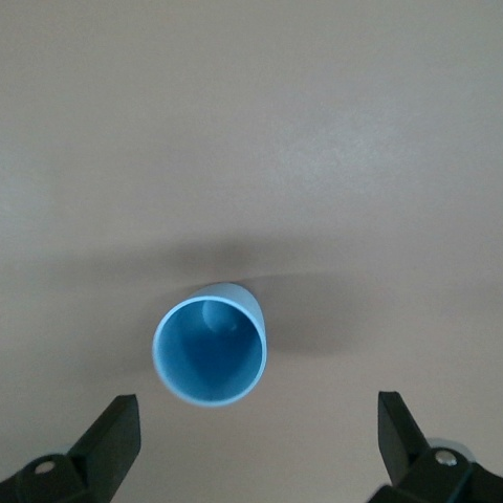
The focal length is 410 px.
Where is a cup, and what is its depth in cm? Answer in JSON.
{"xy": [210, 343], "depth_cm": 36.2}
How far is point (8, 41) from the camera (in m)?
0.35
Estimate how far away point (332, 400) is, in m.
0.39
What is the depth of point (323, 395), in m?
0.39
